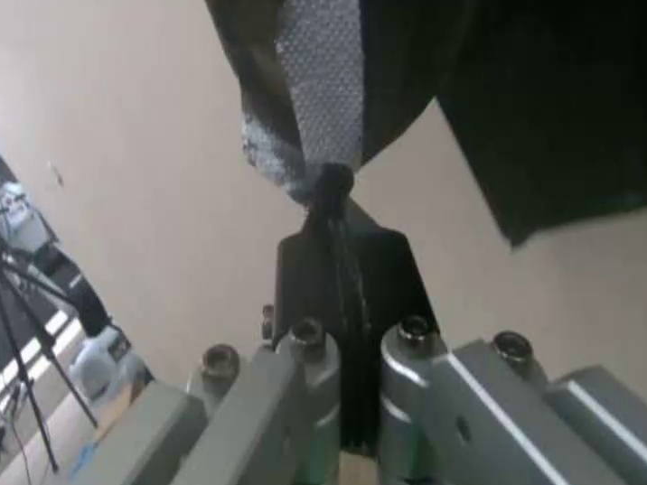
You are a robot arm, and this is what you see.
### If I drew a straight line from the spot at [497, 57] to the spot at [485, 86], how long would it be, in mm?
18 mm.

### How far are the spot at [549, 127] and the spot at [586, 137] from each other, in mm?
23 mm.

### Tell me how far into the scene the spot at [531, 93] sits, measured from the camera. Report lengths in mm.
305 mm.

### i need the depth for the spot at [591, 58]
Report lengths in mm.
278 mm.

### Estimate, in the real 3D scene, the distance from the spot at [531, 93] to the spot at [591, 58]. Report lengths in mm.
38 mm.

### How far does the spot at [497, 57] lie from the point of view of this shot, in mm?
301 mm.

